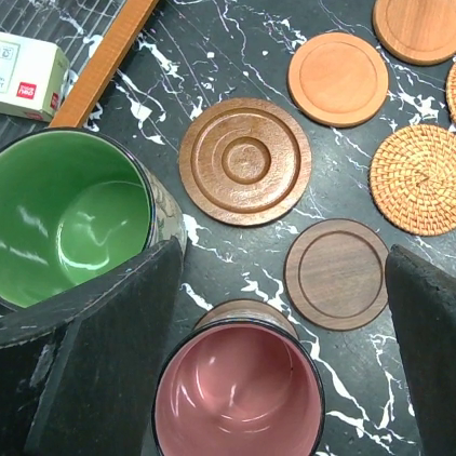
How far is the brown coaster seen at column 335, row 258 in front of your fingers, counting only the gripper's forward direction? Answer in inches. No need to be exact. Spell it out. Four inches
how much further forward from the gripper tips to the green mug
Answer in inches. No need to be exact. Spell it out. Four inches
Can you tell how far the pink cup is from the camera? Answer in inches. No need to be exact. Spell it out. Twelve inches
How far laterally do the gripper fingers have to travel to be aligned with the green mug? Answer in inches. No need to be exact. Spell it out. Left: six inches
